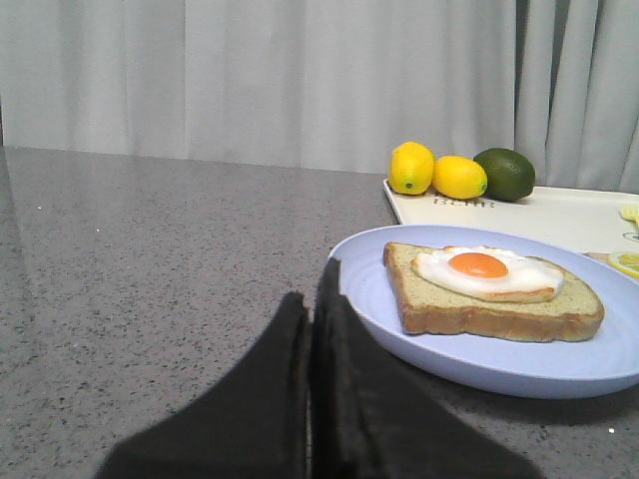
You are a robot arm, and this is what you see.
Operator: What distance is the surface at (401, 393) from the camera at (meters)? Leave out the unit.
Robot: 0.076
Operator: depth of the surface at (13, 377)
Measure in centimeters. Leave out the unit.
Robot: 25.7
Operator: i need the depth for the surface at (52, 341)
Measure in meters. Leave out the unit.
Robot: 0.289
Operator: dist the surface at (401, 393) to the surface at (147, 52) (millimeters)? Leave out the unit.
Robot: 746
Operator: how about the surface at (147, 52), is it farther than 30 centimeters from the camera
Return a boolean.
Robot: True
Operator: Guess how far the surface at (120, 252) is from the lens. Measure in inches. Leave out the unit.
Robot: 16.5
